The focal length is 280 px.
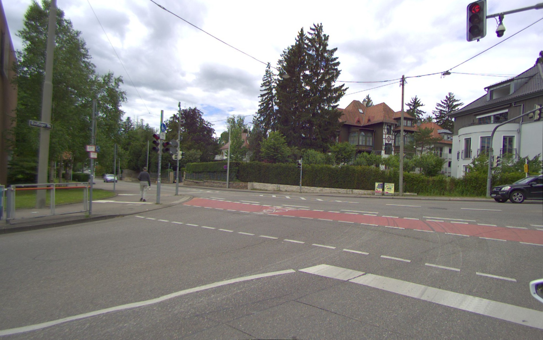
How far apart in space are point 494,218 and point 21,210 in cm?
1611

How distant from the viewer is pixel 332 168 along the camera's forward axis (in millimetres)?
28234

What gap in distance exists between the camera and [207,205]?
40.6 feet

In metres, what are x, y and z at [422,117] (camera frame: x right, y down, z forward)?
(41.19, -14.36, 76.73)

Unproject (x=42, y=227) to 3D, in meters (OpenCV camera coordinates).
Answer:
(-6.30, 1.45, 7.60)

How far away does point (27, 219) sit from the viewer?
7.97 m

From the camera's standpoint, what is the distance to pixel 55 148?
52.8 feet

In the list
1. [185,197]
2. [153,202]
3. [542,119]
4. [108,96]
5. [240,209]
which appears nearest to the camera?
[240,209]

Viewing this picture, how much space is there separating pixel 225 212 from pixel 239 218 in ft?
5.25

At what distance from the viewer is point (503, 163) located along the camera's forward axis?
2743 centimetres

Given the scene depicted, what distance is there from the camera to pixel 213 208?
440 inches

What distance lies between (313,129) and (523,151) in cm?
2388

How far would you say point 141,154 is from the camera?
59409mm

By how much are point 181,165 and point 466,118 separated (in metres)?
44.8

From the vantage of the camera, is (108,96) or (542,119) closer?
(108,96)

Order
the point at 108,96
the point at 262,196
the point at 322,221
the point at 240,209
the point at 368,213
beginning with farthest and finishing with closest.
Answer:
the point at 108,96 → the point at 262,196 → the point at 240,209 → the point at 368,213 → the point at 322,221

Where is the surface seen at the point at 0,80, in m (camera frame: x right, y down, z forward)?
(-16.40, -5.26, 16.71)

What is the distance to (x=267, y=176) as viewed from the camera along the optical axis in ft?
106

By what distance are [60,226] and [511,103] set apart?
4049cm

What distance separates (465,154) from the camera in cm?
3322

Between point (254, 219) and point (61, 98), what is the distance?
16513 mm

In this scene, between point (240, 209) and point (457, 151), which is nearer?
point (240, 209)

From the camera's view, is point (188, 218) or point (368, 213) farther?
point (368, 213)
